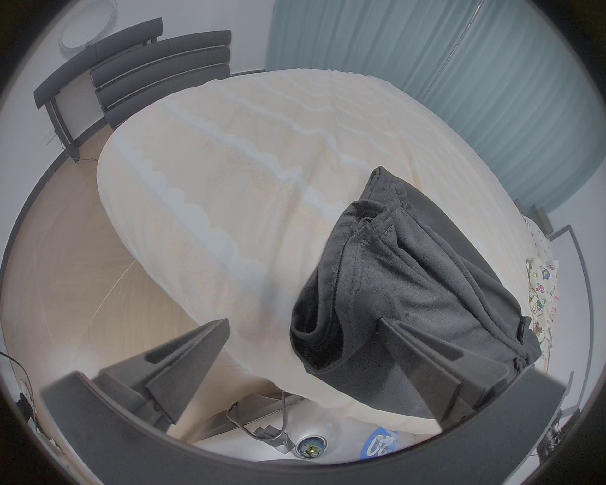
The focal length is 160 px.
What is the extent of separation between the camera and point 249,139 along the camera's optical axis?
140 mm

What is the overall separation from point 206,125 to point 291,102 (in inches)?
5.48

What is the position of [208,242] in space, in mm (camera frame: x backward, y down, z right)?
(-94, 0, -59)

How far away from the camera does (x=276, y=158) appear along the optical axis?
0.14 metres

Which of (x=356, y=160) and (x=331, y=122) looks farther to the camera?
(x=331, y=122)

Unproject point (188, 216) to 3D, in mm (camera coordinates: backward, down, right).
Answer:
(-97, -18, -77)

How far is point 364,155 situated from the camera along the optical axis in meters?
0.18

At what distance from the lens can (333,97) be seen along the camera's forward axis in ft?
0.86

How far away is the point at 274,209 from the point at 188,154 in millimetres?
99

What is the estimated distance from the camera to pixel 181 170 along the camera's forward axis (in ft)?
0.36

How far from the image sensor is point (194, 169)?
0.11 m

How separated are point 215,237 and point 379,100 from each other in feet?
1.77

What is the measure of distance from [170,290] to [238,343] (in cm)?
6.0

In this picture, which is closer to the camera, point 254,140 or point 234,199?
point 234,199

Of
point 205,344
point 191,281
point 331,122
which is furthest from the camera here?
point 331,122

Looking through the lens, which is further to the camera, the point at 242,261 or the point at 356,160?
the point at 356,160

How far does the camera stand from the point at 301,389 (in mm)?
93

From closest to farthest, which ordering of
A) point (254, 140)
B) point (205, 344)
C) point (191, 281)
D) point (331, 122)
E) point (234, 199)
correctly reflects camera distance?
point (205, 344) → point (191, 281) → point (234, 199) → point (254, 140) → point (331, 122)

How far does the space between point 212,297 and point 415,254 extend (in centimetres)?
15.1

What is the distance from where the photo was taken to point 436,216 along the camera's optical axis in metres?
0.15

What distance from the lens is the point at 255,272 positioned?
0.309 ft

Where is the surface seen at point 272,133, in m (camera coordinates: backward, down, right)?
(-0.153, -0.116, -0.032)

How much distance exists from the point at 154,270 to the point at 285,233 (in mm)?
102
